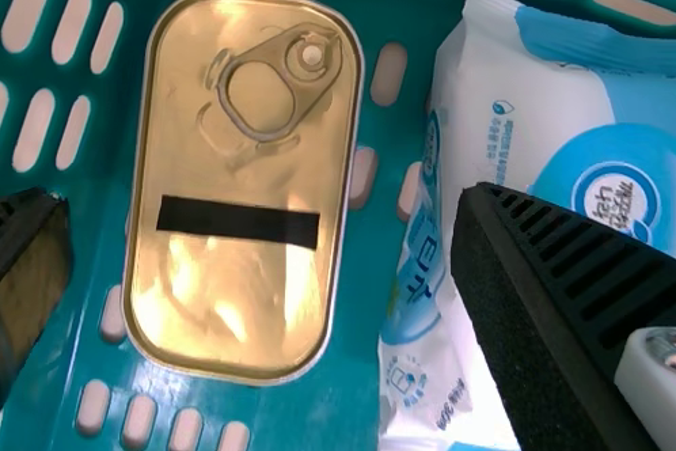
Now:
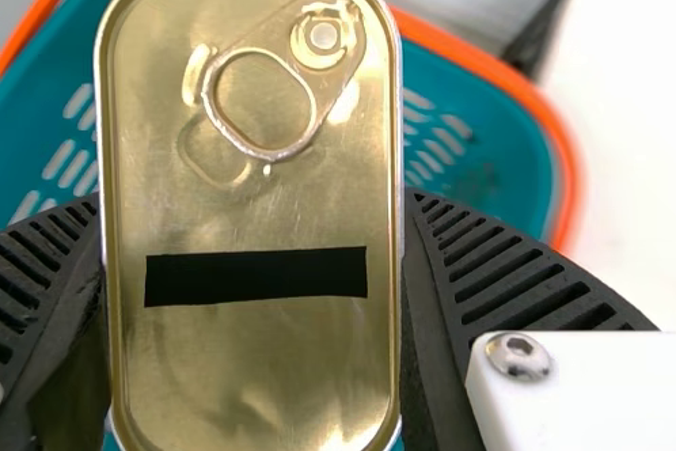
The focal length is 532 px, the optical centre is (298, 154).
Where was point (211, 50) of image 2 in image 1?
moved
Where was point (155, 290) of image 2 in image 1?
moved
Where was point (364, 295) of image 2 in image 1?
moved
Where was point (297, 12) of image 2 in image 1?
moved
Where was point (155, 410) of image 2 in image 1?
moved
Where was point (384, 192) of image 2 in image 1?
moved
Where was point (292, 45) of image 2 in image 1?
moved
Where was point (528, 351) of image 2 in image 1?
on the gripper
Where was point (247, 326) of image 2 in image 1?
moved
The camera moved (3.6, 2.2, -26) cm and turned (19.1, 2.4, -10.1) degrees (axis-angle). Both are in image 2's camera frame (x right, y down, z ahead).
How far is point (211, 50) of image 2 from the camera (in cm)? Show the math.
Match in image 1: it moved, so can't triangulate
Depth by eye ~ 9.9 cm
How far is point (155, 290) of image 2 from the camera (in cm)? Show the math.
Match in image 1: it moved, so can't triangulate
Depth by eye ~ 9.8 cm
